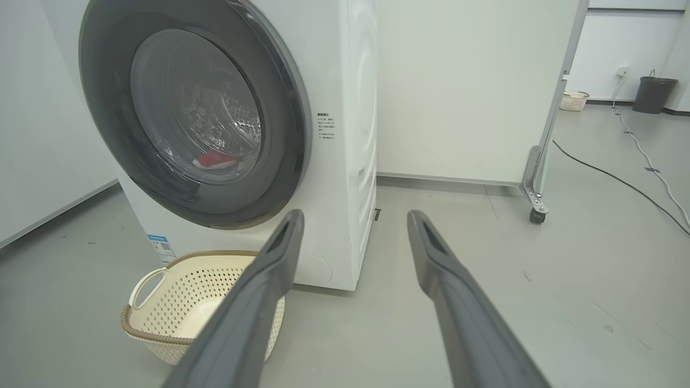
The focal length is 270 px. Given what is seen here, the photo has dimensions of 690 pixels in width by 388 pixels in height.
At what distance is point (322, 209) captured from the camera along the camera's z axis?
537 millimetres

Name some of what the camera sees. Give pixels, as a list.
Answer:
- dark bin (653, 92)

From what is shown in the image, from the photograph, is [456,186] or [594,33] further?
[594,33]

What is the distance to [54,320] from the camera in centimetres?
63.9

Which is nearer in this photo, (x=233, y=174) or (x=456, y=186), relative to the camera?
(x=233, y=174)

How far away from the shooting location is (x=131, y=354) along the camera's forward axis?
560 millimetres

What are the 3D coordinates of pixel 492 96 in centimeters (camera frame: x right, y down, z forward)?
(48.7, -38.3, 85.4)

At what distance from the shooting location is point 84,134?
3.529ft

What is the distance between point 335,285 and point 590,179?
1.262 meters

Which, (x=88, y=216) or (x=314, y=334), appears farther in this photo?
(x=88, y=216)

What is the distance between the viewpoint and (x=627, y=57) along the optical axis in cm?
206.5

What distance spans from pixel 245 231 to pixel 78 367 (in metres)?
0.448

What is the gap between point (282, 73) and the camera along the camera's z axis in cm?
39.0

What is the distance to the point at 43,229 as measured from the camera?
39.43 inches

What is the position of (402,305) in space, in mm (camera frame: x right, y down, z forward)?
(143, 222, 638)

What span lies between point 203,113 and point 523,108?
941mm

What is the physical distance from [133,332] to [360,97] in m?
0.588

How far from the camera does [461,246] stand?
2.672 feet
